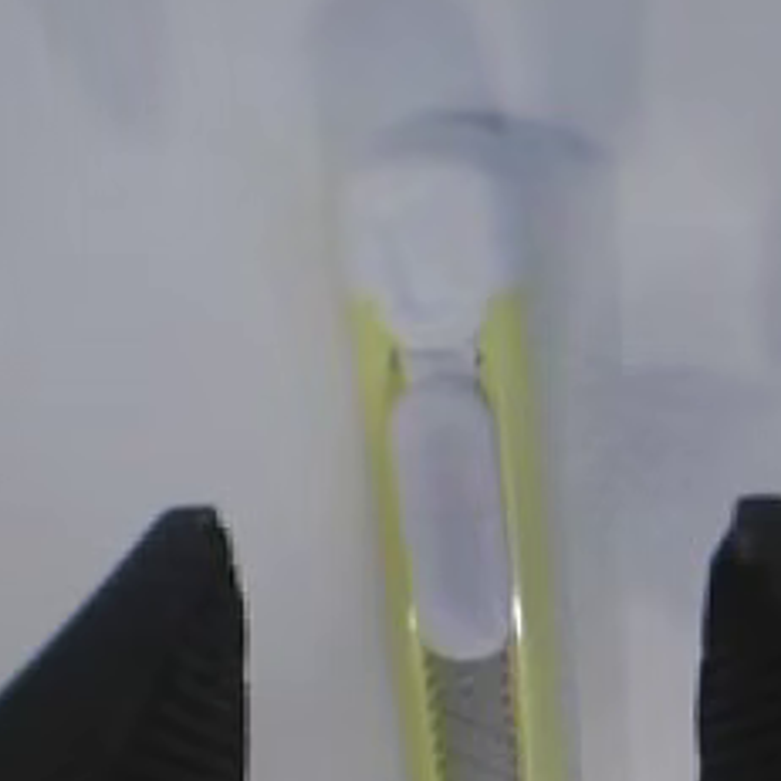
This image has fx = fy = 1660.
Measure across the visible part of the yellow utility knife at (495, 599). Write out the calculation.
Actual span ~ 1.5 cm
Edge pixels: (389, 609), (554, 594)
Span in the image = sqrt((554 - 389)**2 + (609 - 594)**2) = 166 px
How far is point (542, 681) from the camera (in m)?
0.16
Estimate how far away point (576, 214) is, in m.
0.14
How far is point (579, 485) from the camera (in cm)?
15.5
